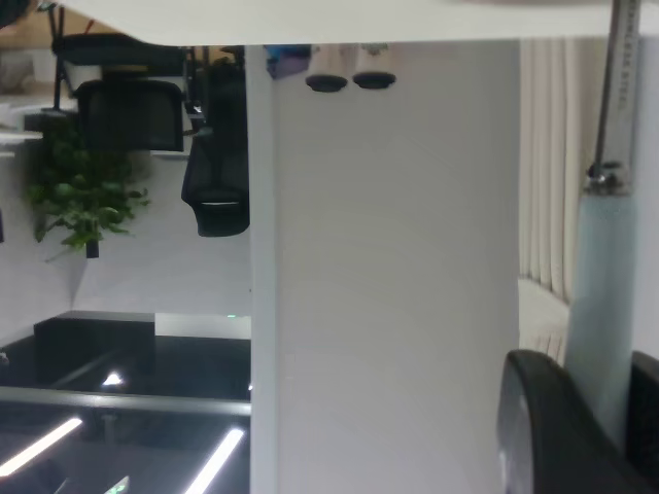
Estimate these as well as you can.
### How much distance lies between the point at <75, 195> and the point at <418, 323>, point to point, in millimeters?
4932 millimeters

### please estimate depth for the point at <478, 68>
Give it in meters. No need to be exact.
1.42 meters

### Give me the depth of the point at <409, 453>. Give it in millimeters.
1590 millimeters

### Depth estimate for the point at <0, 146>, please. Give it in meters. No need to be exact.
4.96 meters

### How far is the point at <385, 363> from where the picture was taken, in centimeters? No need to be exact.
157 centimeters

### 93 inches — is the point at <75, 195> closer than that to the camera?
No

